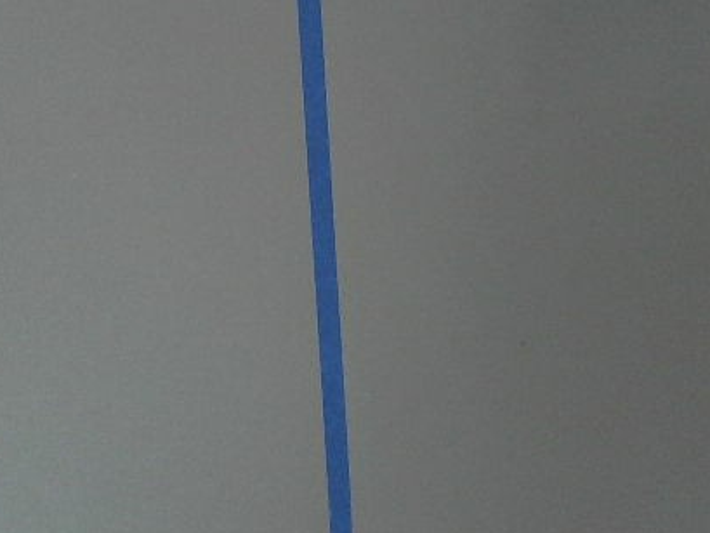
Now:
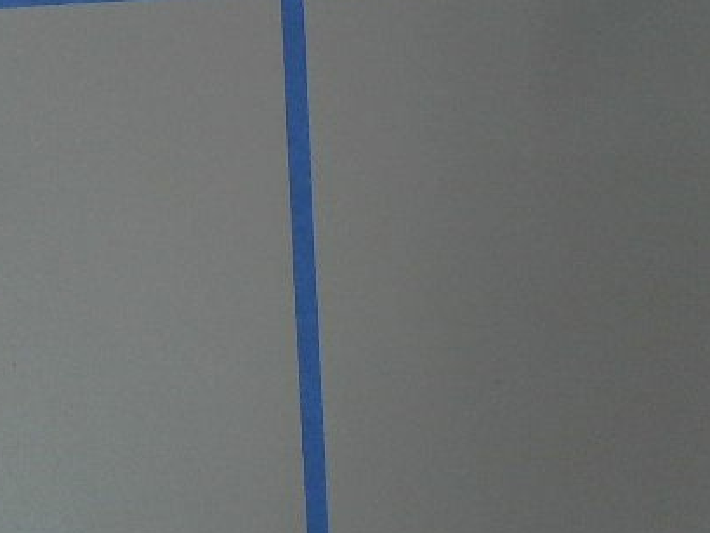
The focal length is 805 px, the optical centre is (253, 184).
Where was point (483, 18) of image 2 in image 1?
out of view
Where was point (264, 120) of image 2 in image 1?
[279, 77]
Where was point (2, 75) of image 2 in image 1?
[9, 36]
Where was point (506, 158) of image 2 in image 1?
[525, 111]
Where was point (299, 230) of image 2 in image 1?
[316, 188]
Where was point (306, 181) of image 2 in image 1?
[322, 139]
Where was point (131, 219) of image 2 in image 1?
[144, 181]
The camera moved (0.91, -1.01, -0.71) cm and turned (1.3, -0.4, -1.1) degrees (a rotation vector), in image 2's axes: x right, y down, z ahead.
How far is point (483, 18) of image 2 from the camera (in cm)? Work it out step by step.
In image 1: out of view, so can't triangulate
Depth by eye ≈ 35.1 cm
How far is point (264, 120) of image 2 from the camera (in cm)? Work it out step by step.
In image 1: (279, 77)
Lens distortion: small
Corrected for the turn = (279, 77) rotated by (-1.3, 0.4, 1.1) degrees = (286, 96)
Disparity in y = 96 - 120 = -24 px
Pixels from centre = 96 - 184 = -88 px
Depth = (focal length × move down - pixels from centre × move ahead) / disparity = (805 × (-1.01) - (-88) × (-0.71)) / (-24) = (-813.05 - 62.48) / (-24) = -875.53 / (-24) = 36.5 cm
